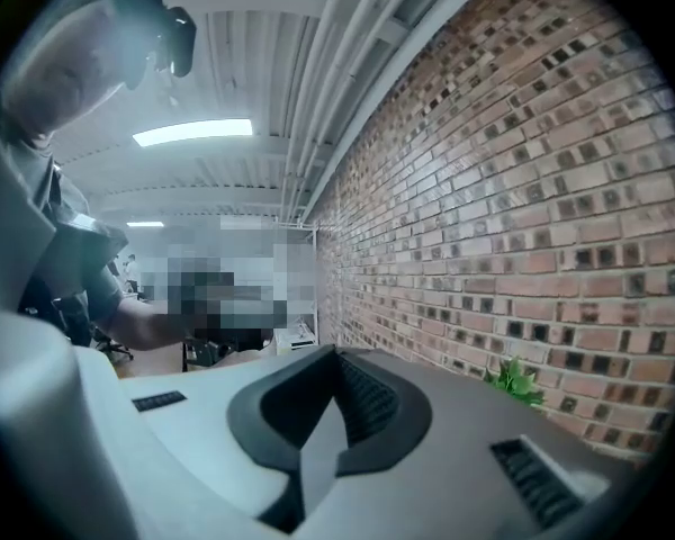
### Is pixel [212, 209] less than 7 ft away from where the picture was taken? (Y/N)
N.

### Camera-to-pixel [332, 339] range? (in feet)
6.1 ft.

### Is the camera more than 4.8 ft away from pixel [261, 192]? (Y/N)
Y.

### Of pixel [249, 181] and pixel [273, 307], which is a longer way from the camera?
Pixel [249, 181].

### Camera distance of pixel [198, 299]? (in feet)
0.6 ft.

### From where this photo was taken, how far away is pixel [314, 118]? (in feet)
3.7 ft.

